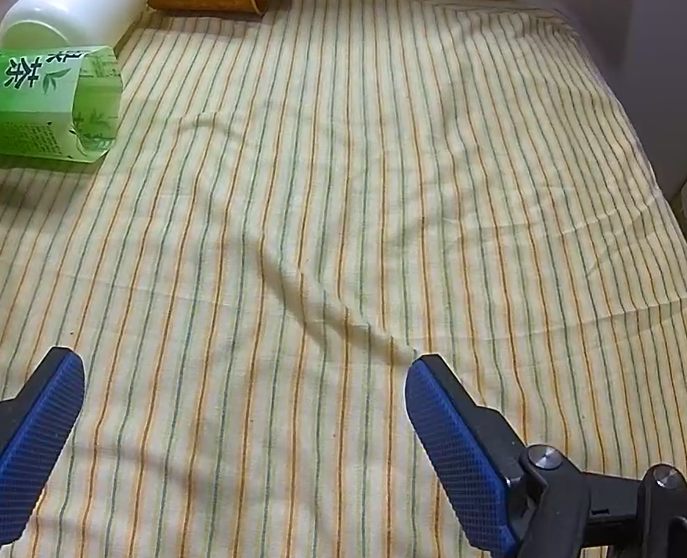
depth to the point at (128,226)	20 centimeters.
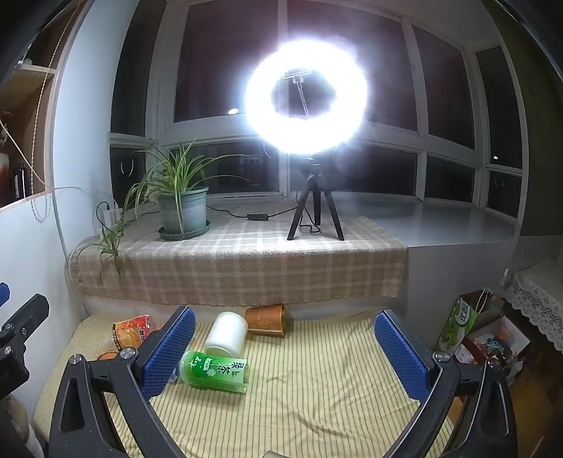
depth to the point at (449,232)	57 centimeters.
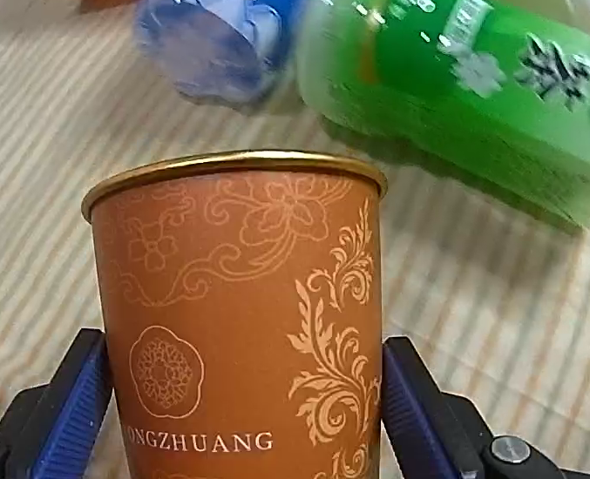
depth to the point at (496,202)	19 centimeters.
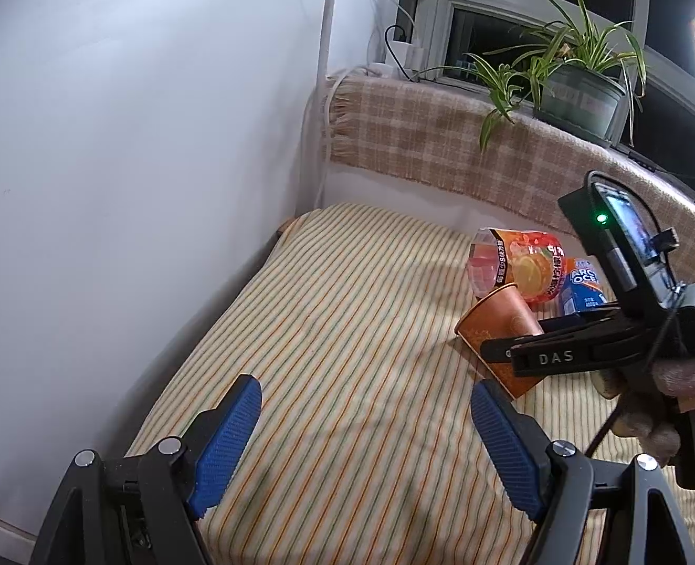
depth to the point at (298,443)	20 centimeters.
